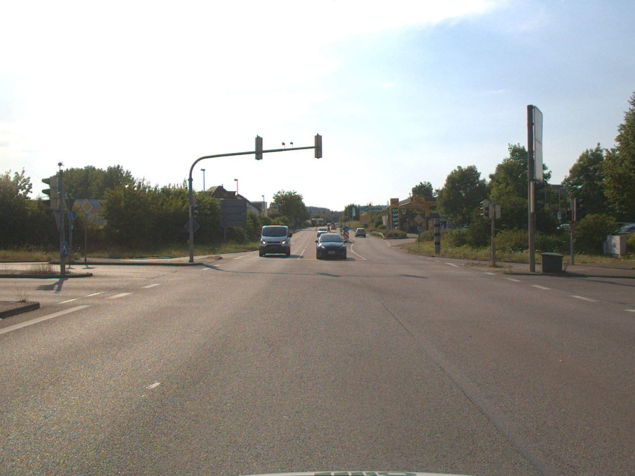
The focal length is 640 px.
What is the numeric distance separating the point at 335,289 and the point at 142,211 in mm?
34411

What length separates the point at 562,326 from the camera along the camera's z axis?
36.1ft

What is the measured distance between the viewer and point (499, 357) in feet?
26.9

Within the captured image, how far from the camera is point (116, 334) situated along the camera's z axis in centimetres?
995

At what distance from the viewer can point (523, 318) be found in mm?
12190

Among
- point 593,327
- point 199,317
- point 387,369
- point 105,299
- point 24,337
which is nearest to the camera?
point 387,369

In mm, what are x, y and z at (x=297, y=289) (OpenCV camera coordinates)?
(-561, 1397, 18128)

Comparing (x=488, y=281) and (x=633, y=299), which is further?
(x=488, y=281)

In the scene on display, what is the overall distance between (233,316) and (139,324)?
1780 millimetres

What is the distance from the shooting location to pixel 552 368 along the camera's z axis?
749 centimetres

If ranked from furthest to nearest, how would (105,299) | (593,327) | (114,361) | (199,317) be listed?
(105,299)
(199,317)
(593,327)
(114,361)

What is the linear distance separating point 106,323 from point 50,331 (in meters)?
1.08

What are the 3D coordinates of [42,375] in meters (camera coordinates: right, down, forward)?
(-2.98, 1.43, 7.03)

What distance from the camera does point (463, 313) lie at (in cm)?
1279

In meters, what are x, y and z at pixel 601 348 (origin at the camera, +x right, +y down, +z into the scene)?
(3.97, 1.47, 8.87)

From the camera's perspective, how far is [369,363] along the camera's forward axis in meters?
7.71

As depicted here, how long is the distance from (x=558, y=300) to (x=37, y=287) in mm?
14568

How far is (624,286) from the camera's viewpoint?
64.4ft

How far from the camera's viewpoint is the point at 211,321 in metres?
11.5

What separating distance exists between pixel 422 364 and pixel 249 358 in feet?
7.08

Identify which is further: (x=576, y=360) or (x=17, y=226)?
(x=17, y=226)

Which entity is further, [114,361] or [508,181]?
[508,181]

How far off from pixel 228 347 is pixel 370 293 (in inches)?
339
